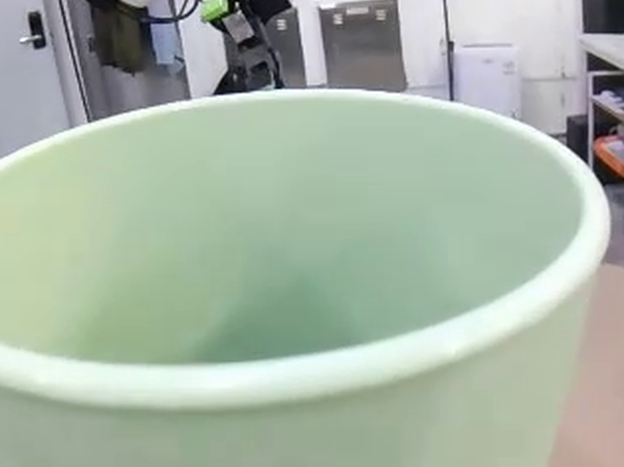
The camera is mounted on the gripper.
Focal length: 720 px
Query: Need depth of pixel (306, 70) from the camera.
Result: Close to 384 cm.
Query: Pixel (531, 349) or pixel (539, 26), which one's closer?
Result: Going with pixel (531, 349).
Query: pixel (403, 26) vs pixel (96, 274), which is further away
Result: Pixel (403, 26) is further away.
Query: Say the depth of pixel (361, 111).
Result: Somewhere near 11 cm.
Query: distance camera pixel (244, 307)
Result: I'd say 13 cm.
